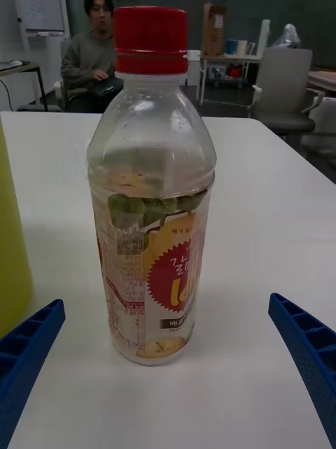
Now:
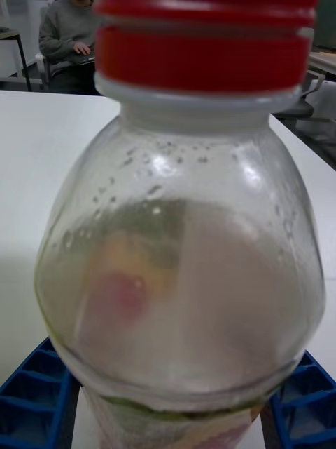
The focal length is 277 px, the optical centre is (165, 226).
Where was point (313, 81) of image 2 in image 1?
[314, 98]
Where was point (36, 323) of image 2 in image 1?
[66, 266]
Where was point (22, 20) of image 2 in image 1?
[42, 54]
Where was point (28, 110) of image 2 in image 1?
[51, 126]
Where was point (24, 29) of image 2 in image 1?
[43, 61]
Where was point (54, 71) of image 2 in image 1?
[72, 95]
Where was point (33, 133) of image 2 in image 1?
[57, 143]
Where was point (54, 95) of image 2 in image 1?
[73, 114]
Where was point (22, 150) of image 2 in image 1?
[48, 155]
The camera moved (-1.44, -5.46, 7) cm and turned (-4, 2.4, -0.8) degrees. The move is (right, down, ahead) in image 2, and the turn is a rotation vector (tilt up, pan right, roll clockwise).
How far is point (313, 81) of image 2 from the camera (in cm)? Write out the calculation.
Match in image 1: (314, 98)
Lens distortion: small
Without the rotation = (314, 98) rotated by (4, -2.4, 0.8) degrees = (306, 79)
Disparity in x = 306 - 313 = -7 px, too small to triangulate
Depth by eye ≈ 225.0 cm
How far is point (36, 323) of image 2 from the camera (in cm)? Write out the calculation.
Match in image 1: (66, 266)
Lens distortion: small
Without the rotation = (66, 266) rotated by (4, -2.4, 0.8) degrees = (53, 245)
Disparity in y = 245 - 323 = -78 px
Pixels from centre = 245 - 226 = 19 px
Depth = (focal length × move down - pixels from centre × move ahead) / disparity = (277 × (-5.46) - 19 × 7) / (-78) = (-1512.42 - 133) / (-78) = -1645.42 / (-78) = 21.1 cm
